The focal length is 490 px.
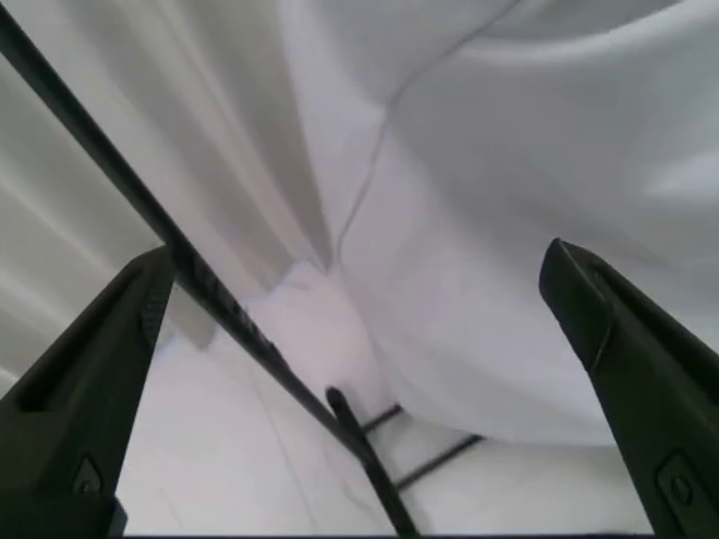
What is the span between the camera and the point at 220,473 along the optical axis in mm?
1096

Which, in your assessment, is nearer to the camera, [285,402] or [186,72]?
[186,72]

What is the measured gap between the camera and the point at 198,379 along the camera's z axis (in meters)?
1.267

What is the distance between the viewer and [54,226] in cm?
95.8

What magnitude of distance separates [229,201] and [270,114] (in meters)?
0.238

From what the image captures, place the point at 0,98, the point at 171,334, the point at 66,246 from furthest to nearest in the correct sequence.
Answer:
1. the point at 171,334
2. the point at 66,246
3. the point at 0,98

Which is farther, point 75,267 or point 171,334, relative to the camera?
point 171,334

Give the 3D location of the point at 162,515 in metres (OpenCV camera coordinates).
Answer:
(-0.452, 0.564, 1.066)

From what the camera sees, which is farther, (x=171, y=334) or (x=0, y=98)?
(x=171, y=334)

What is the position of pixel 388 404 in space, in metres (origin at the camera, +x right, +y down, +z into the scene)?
(0.059, 0.302, 1.095)

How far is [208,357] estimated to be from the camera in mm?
1304

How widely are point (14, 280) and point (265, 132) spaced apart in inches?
24.78

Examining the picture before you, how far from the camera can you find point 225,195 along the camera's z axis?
44.39 inches

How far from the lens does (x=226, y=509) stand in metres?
1.045

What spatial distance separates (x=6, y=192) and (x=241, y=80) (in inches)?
19.84

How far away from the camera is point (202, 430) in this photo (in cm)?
117.3

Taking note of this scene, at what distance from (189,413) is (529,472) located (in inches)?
31.52

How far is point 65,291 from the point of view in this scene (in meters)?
1.063

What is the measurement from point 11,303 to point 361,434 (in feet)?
2.713

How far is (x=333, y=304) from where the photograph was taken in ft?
4.257

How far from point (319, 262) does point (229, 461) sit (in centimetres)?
55.6

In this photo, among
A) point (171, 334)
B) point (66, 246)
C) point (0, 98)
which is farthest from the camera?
point (171, 334)

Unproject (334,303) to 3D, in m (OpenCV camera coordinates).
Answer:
(-0.074, 0.090, 1.301)
